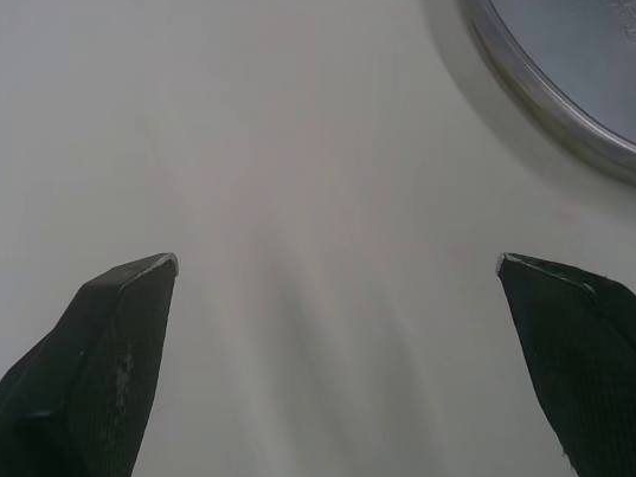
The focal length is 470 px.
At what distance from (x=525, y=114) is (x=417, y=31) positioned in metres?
0.054

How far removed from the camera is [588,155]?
0.155 m

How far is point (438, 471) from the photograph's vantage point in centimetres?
13.7

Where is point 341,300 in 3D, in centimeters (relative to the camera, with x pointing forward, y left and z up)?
(15.8, -0.8, -2.1)

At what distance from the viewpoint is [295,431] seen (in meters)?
0.147

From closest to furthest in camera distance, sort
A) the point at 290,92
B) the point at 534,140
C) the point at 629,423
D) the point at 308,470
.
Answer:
the point at 629,423
the point at 308,470
the point at 534,140
the point at 290,92

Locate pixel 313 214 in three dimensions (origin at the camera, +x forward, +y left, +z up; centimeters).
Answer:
(16.8, 0.2, 0.9)

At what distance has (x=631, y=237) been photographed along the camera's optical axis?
15.0 cm

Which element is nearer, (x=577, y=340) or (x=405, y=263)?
(x=577, y=340)

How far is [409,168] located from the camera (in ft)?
0.551

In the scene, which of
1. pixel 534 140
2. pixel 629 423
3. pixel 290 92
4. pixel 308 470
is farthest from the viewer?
pixel 290 92

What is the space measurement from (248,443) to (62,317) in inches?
3.88

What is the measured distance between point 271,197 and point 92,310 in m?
0.110

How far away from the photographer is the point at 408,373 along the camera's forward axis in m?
0.148

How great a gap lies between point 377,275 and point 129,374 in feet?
0.329

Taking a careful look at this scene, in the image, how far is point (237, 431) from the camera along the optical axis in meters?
0.148

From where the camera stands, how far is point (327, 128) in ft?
0.583

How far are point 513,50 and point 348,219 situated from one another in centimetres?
7.9

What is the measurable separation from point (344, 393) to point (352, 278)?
3.7 centimetres

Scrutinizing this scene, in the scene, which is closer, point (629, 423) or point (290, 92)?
point (629, 423)

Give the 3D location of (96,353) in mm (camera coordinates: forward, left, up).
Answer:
(61, 29, -15)

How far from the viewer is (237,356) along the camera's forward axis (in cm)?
15.6

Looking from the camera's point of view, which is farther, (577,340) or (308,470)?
(308,470)
